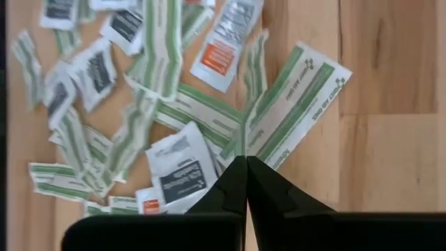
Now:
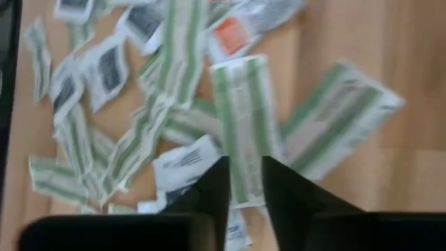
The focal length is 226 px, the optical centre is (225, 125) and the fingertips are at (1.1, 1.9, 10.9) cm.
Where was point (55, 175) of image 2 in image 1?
[56, 176]
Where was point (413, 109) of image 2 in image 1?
[362, 79]
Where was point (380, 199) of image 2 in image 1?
[342, 162]
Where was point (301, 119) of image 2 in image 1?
[272, 99]
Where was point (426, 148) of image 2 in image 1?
[376, 113]
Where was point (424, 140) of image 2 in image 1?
[374, 105]
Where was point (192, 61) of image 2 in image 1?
[173, 57]
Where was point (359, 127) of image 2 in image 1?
[319, 100]
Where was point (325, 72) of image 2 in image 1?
[288, 55]
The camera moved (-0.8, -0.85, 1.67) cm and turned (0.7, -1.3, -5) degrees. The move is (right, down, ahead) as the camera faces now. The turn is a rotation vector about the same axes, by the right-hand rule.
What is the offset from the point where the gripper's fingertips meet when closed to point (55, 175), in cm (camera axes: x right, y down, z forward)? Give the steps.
Match in image 1: (56, 176)
Lens distortion: small, but the parallax is too slight for a reliable depth
Depth by eye ≈ 21.6 cm
Right of the camera ≈ -16.5 cm
Down from the camera ≈ 4.8 cm
Offset = (right, down, depth) − fingertips = (-16.5, 4.8, 21.6) − (1.1, 1.9, 10.9) = (-17.6, 2.9, 10.7) cm
Between the fingers? no
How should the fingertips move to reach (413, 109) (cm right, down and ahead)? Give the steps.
Match in image 1: (362, 79)
Lens distortion: small
Without the rotation = (362, 79) rotated by (-0.7, 1.3, 5) degrees = (372, 94)
Disparity in x = 372 − 413 = -41 px
Pixels from centre = 372 − 225 = 147 px
Depth = (focal length × move right − pixels from centre × move ahead) ÷ disparity = (226 × (-0.8) − 147 × 1.67) ÷ (-41) = (-180.8 − 245.49) ÷ (-41) = -426.29 ÷ (-41) = 10.4 cm
Right of the camera ≈ 8.8 cm
Down from the camera ≈ -0.7 cm
Offset = (right, down, depth) − fingertips = (8.8, -0.7, 10.4) − (1.1, 1.9, 10.9) = (7.7, -2.6, -0.5) cm
Between the fingers? no
